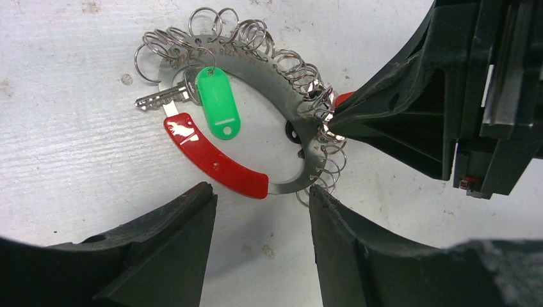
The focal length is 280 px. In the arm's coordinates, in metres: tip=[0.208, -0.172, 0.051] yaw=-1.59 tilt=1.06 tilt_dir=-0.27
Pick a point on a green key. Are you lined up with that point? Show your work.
Green key: at (218, 102)
Going straight down, the gripper lands at: (239, 188)
Offset right in the image ≈ -0.017 m
Offset up in the image ≈ 0.057 m
Image right, in the arm's axes = (cos(yaw), sin(yaw)) = (cos(-1.59), sin(-1.59)) = (-0.019, -1.000)
Image up, in the arm's axes = (-sin(yaw), cos(yaw)) = (1.000, -0.019)
Move = offset right × image right + offset up × image up = -0.017 × (-0.019, -1.000) + 0.057 × (1.000, -0.019) = (0.057, 0.016) m
New position = tip + move = (0.208, -0.172) + (0.057, 0.016) = (0.265, -0.156) m
Distance to move = √(0.057² + 0.016²) = 0.059 m
Lined up (within 0.02 m)? 0.059 ≥ 0.02, so no
